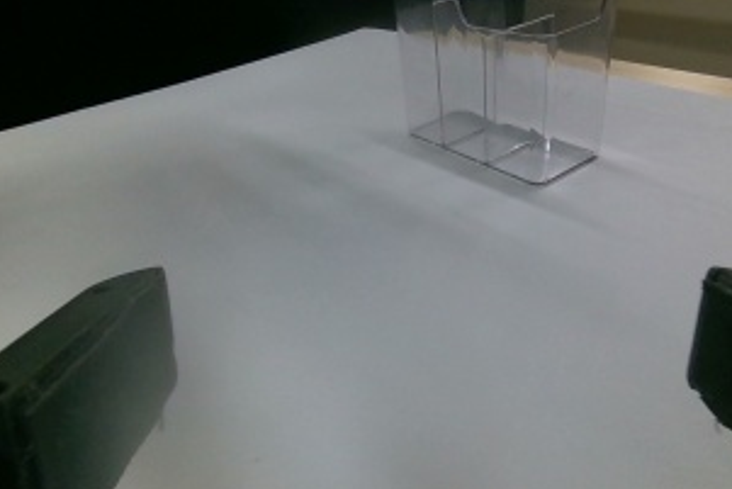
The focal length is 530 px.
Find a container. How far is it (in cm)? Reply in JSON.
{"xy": [504, 74], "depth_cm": 28.5}
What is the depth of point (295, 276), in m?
0.264
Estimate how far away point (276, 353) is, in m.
0.221
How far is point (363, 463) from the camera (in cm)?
17.4
